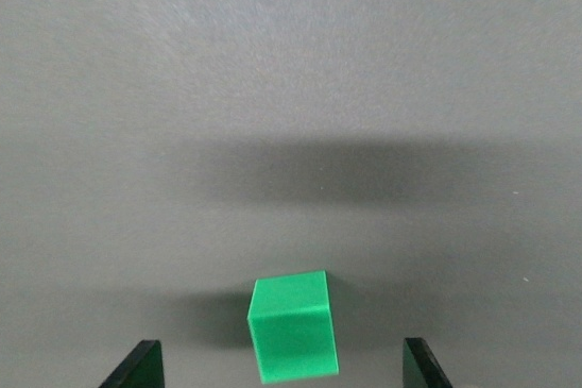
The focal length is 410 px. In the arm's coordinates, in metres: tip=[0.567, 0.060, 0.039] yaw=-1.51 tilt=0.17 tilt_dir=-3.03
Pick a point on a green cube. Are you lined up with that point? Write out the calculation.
Green cube: pixel (289, 315)
Where the gripper would land: (285, 347)
Error right in the image: about 0.002 m
Error up in the image: about 0.016 m
Image right, in the arm's axes = (cos(yaw), sin(yaw)) = (cos(-1.51), sin(-1.51)) = (0.061, -0.998)
Image up, in the arm's axes = (-sin(yaw), cos(yaw)) = (0.998, 0.061)
Move = error right * image right + error up * image up = 0.002 * (0.061, -0.998) + 0.016 * (0.998, 0.061) = (0.016, -0.001) m
New position = tip + move = (0.567, 0.060) + (0.016, -0.001) = (0.583, 0.059) m
Distance to move = sqrt(0.016^2 + (-0.001)^2) = 0.016 m
Lined up (within 0.02 m)? 0.016 < 0.02, so yes
